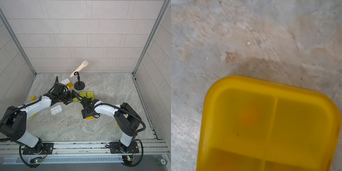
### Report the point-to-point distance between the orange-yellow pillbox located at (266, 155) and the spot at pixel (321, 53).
63 mm.

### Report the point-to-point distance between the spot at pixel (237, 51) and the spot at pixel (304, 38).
40 mm.

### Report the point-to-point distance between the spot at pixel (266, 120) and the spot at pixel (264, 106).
7 mm.

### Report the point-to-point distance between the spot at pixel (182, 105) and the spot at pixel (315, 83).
84 mm.

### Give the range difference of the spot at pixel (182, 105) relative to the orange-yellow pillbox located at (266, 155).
21 mm.

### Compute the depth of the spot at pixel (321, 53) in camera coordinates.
99 mm.

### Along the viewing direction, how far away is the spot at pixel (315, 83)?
102 mm.

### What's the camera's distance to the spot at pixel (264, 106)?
87 mm.

